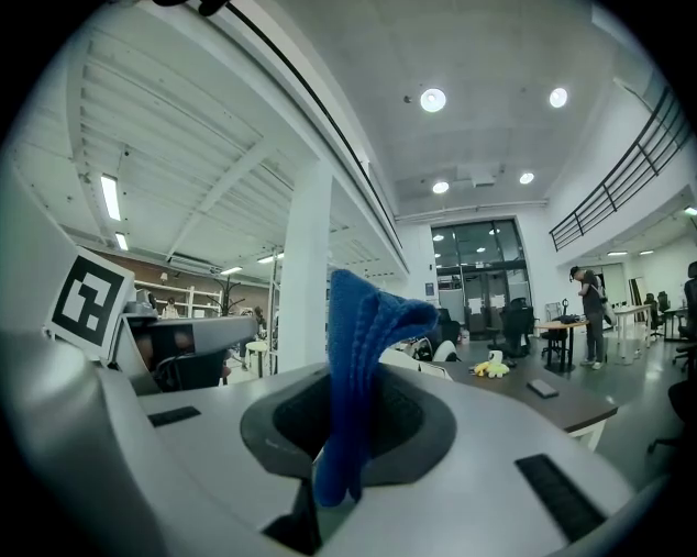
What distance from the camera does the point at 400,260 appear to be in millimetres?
4547

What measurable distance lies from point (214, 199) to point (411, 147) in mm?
5256

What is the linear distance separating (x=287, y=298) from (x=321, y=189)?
885 millimetres

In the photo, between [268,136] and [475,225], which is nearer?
[268,136]

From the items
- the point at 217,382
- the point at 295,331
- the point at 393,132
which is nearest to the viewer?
the point at 217,382

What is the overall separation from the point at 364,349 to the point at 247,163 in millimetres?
1912

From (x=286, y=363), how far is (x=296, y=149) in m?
1.611

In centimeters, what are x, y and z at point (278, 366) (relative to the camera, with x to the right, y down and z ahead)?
(-47.0, 58.8, 98.5)

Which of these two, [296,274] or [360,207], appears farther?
[360,207]

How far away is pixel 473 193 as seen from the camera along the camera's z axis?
4716 mm

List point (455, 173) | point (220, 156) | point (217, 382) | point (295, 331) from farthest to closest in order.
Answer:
point (455, 173), point (220, 156), point (295, 331), point (217, 382)

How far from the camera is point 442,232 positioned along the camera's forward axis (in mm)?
5892

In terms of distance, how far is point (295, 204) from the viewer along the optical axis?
121.6cm

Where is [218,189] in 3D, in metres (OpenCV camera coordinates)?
(-1.545, -1.057, 1.535)

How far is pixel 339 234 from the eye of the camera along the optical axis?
2.953 metres

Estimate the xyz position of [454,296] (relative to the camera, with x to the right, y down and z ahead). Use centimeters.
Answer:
(377.8, 62.2, 527.0)

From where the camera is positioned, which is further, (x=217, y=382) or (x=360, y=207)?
(x=360, y=207)

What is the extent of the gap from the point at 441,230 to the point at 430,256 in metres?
1.309

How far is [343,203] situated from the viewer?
1908 mm

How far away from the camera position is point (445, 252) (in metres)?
5.709

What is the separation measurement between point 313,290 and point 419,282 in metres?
5.495

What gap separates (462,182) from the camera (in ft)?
14.460

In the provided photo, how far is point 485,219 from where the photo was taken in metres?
4.905
